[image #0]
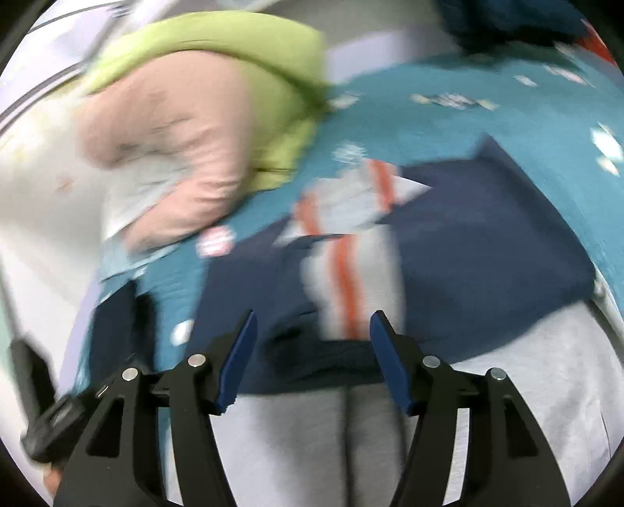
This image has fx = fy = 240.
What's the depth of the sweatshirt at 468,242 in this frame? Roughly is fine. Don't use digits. one hundred eighty-nine millimetres
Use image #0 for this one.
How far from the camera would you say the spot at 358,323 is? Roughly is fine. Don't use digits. one hundred ninety-three millimetres
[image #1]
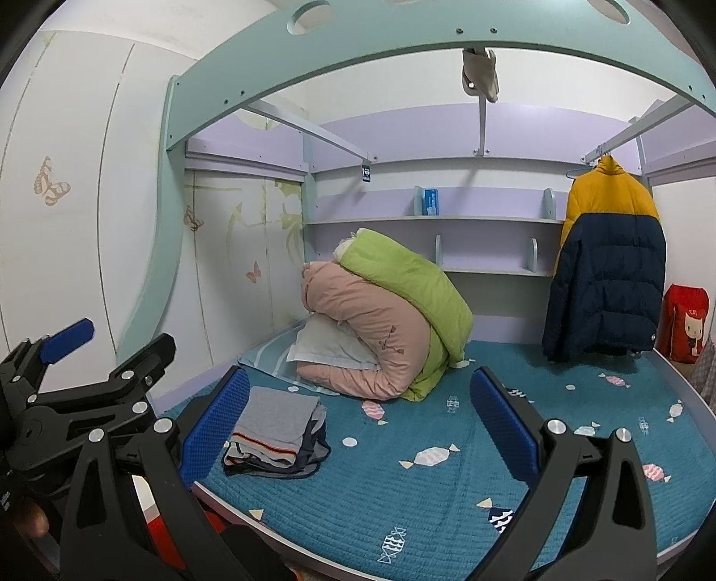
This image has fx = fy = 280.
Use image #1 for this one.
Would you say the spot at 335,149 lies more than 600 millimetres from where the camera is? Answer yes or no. yes
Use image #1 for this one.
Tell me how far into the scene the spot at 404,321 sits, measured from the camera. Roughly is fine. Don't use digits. eight hundred seventy millimetres
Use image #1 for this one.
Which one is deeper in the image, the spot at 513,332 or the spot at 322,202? the spot at 322,202
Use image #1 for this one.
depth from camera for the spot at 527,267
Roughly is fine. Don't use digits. one thousand ninety-one millimetres
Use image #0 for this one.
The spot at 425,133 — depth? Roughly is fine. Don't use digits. three hundred twenty-eight millimetres
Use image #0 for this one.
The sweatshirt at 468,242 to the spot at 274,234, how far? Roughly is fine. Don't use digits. two hundred fifty-five millimetres
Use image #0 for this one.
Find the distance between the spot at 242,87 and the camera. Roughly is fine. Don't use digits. three hundred thirty-three millimetres
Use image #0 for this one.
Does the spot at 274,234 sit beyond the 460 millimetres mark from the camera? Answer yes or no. no
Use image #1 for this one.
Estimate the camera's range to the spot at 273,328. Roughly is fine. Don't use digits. one thousand three hundred millimetres
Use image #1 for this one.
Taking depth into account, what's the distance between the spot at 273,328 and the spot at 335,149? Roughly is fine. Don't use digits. nine hundred ninety-eight millimetres
